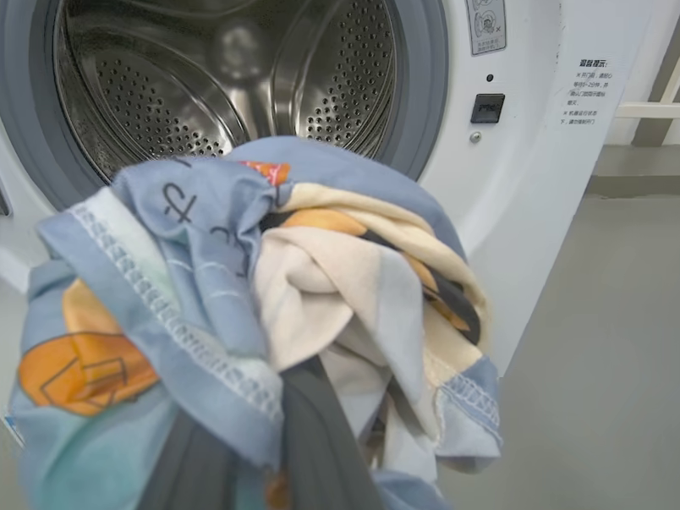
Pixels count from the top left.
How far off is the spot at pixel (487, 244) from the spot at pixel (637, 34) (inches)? 6.9 inches
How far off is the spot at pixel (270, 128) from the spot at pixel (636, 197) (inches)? 44.9 inches
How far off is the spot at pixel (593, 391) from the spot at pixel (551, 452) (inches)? 5.8 inches
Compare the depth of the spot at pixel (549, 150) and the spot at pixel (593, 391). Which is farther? The spot at pixel (593, 391)
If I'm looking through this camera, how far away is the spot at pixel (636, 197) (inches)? 50.4 inches
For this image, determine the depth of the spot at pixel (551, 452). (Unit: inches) 23.6 inches
